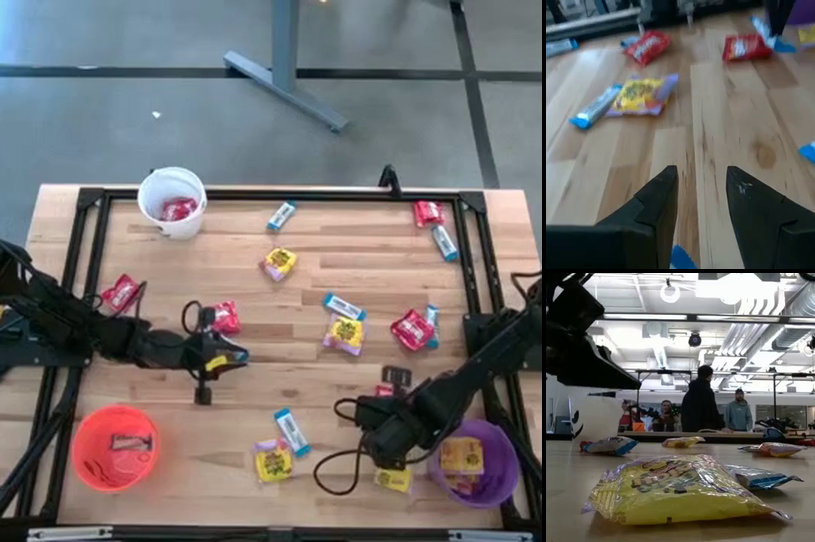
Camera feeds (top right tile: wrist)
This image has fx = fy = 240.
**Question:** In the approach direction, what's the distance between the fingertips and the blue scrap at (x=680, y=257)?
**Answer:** 0.9 inches.

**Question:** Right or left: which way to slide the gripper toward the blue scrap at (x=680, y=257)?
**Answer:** Left.

